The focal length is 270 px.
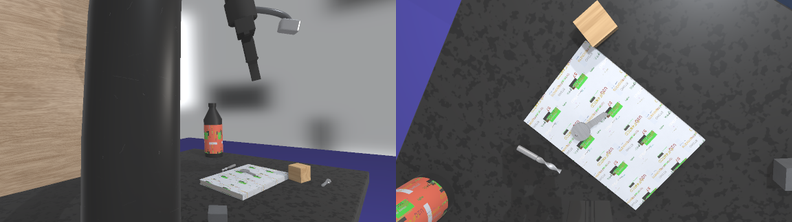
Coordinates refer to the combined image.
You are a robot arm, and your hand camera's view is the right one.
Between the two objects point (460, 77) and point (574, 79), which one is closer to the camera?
point (574, 79)

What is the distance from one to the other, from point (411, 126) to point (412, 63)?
1.000m

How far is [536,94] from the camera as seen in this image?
0.359 meters

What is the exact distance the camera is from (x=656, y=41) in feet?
1.071

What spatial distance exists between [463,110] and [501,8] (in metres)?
0.147

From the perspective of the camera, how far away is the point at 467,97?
1.219 ft

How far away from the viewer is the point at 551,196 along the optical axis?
390 millimetres

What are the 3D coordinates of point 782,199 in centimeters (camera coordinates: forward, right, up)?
(35.1, 24.3, -11.4)

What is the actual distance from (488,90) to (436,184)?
0.510 ft

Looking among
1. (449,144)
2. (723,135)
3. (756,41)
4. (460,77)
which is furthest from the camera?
(449,144)

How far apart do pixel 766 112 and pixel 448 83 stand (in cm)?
40.8

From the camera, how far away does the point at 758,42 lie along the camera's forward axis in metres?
0.313

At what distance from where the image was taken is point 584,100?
0.342m

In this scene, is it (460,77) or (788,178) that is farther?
(460,77)

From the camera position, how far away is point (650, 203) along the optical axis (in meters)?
0.374

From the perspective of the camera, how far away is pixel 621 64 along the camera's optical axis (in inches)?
13.28

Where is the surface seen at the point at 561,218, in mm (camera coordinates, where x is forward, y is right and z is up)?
(396, -47, -155)
